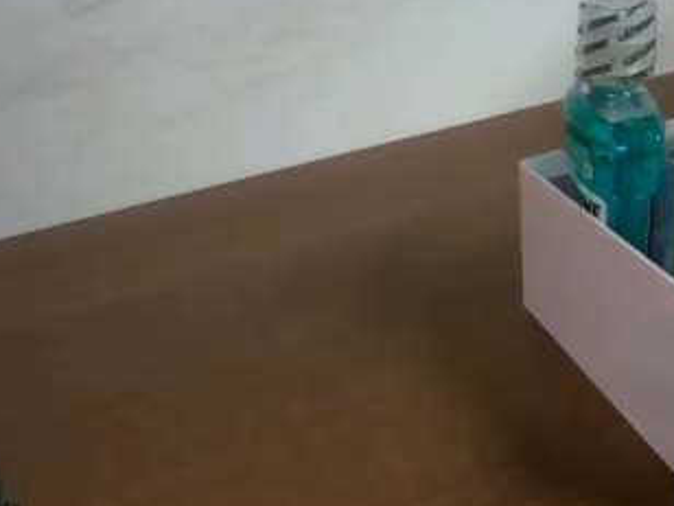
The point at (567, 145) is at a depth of 0.324m.
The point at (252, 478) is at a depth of 0.334m.
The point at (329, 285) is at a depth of 0.461m.
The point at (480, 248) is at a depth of 0.470m.
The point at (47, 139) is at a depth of 0.574m.
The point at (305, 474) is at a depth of 0.332m.
